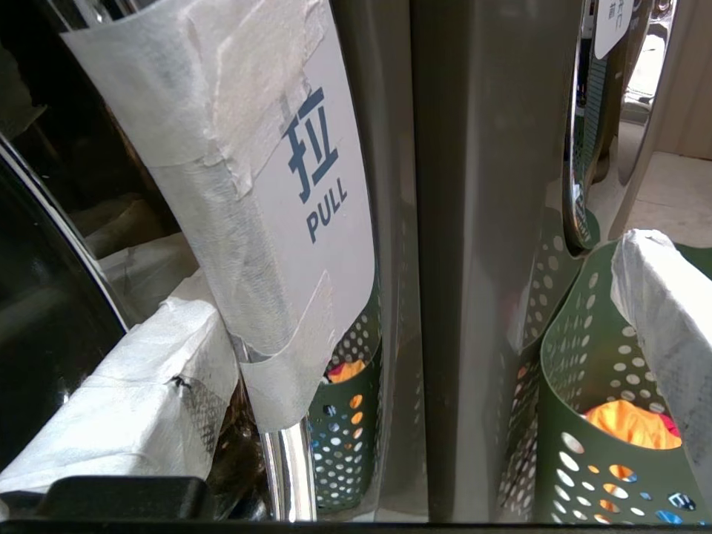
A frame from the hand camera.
pixel (591, 372) ↔ the basket near (588, 370) distance (cm) ... 0.4
pixel (460, 37) → pixel (420, 399) length (cm) ... 22.0
nearer to lens (the basket near (588, 370) / pixel (420, 399)) ... pixel (420, 399)
camera-to-pixel (486, 449) distance (cm) ... 37.0
pixel (591, 372) camera depth (cm) ... 56.6
dist pixel (486, 449) to pixel (437, 108) (cm) ... 27.2
real distance pixel (463, 294) to pixel (478, 24) (cm) ... 14.3
estimated depth of pixel (463, 294) (cm) ... 27.9
